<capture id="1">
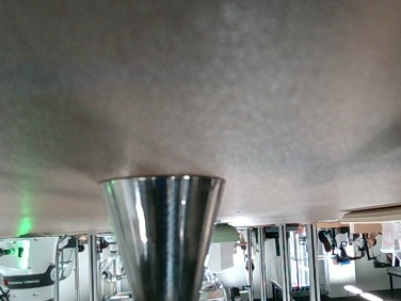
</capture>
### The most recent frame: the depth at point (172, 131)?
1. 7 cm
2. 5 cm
1

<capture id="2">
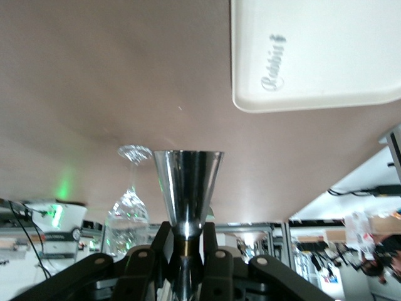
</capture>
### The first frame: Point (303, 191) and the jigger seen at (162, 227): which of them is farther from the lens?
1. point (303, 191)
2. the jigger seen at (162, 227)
1

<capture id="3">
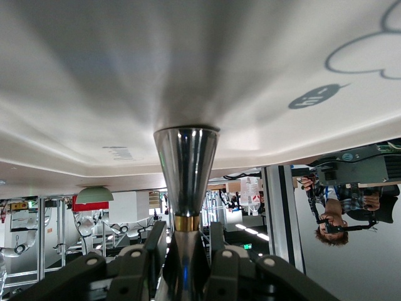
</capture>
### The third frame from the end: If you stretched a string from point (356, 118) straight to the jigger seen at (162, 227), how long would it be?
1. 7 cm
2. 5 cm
1

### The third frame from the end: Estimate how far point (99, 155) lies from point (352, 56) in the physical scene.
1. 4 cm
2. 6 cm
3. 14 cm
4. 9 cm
2

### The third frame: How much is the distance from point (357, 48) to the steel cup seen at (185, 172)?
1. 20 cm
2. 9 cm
2

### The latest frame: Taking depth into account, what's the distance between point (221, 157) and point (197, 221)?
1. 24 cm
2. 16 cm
2

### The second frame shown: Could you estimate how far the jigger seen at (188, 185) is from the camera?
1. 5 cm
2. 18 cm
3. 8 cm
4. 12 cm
4

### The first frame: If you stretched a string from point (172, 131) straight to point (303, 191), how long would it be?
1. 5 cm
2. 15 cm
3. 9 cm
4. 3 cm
2

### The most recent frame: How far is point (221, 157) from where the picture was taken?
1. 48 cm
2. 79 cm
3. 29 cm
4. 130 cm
3

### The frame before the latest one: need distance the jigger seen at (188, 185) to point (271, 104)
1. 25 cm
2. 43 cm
1

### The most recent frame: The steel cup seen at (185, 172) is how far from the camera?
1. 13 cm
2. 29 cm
1

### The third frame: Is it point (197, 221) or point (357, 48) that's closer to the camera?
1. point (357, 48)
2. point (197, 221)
1

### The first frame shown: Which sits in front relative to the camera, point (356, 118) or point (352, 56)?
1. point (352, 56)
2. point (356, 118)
1

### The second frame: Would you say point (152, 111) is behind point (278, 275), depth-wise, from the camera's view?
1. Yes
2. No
1

